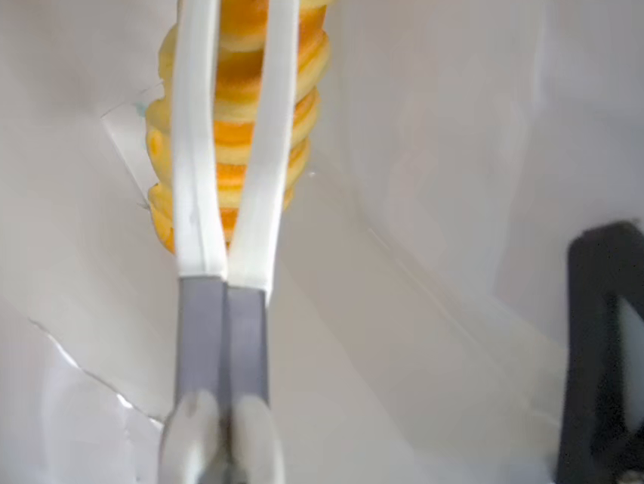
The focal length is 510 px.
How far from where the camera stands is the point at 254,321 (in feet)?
0.25

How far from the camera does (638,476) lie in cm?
15.2

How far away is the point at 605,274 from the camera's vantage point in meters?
0.15

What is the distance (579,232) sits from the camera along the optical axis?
168 mm

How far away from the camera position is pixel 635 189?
5.96 inches

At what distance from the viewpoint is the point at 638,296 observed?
0.483 feet

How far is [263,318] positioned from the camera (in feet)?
0.26
